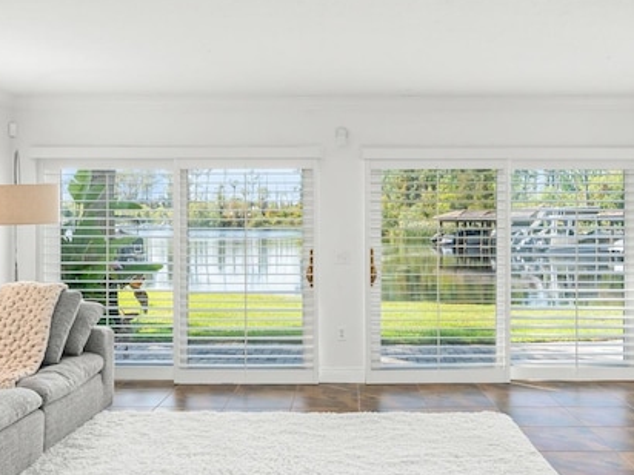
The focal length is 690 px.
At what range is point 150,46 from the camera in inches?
169

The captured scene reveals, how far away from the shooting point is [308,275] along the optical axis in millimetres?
5925

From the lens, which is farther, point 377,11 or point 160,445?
point 160,445

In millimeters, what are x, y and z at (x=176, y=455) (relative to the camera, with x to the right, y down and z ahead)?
(-804, 1251, 4001)

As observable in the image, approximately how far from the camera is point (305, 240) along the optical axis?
5.95 meters

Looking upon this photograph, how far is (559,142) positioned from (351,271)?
2.10m

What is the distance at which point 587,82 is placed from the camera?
5185 millimetres

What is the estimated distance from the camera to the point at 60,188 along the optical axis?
6089mm

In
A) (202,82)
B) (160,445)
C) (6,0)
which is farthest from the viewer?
(202,82)

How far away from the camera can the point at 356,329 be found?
592 cm

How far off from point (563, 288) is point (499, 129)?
4.86 feet

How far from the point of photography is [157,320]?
6051mm

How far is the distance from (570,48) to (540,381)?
2952 millimetres

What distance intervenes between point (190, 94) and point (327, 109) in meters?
1.15

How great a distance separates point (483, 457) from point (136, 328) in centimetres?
335

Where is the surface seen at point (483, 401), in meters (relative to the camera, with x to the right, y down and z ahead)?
(1.28, 1.26, 5.23)

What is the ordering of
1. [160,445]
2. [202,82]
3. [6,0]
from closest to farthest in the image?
[6,0]
[160,445]
[202,82]

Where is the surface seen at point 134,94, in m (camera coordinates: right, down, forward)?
(-1.51, -1.19, 5.78)

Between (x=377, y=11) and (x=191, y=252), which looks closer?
(x=377, y=11)

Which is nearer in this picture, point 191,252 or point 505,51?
point 505,51

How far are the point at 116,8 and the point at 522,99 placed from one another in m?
3.58

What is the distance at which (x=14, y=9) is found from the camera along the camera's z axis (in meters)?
3.58

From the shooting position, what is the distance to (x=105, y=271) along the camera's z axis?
19.9ft
